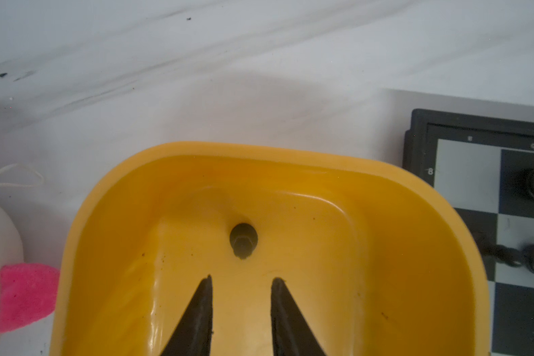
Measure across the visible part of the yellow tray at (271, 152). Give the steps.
Real size ≈ 15.9 cm
Edges: (63, 256), (479, 256)
Apparent size = 479 - 63 = 416 px
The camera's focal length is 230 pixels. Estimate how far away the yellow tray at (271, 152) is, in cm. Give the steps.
Distance = focal length * real size / apparent size = 230 * 15.9 / 416 = 8.8 cm
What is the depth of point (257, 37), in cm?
16.2
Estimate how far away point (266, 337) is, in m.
0.143
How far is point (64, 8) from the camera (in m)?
0.168
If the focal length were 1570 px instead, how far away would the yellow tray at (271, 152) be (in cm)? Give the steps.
Distance = focal length * real size / apparent size = 1570 * 15.9 / 416 = 60.0 cm
